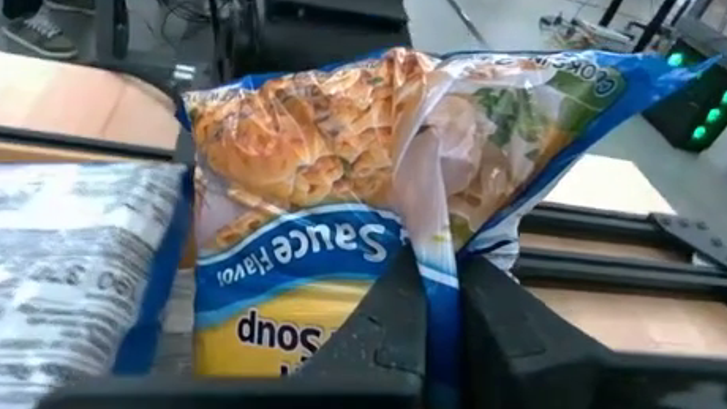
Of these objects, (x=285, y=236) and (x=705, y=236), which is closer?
(x=285, y=236)

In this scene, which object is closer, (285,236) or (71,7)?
(285,236)

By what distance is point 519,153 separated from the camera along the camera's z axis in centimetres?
9.6

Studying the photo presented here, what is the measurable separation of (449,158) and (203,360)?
0.08 m

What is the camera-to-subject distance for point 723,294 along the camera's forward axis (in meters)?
0.41

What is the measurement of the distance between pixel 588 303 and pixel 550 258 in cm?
4.2

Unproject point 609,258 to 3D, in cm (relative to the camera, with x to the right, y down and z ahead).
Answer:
(18.8, 4.1, 39.0)

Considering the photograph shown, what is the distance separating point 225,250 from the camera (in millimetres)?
123

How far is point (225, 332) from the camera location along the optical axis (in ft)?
0.40

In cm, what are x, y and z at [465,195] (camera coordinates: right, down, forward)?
(1.9, -0.2, 9.7)

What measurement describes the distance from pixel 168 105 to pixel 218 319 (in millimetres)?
312

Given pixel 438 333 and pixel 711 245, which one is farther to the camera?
pixel 711 245

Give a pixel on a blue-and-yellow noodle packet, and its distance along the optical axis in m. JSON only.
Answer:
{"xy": [383, 206], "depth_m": 0.109}

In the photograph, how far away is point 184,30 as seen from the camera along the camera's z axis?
1791mm

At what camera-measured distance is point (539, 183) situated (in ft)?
0.32

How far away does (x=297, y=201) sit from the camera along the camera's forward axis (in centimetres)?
11.6

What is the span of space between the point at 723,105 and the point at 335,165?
3.12 m

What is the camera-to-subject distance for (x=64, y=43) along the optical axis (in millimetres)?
1588
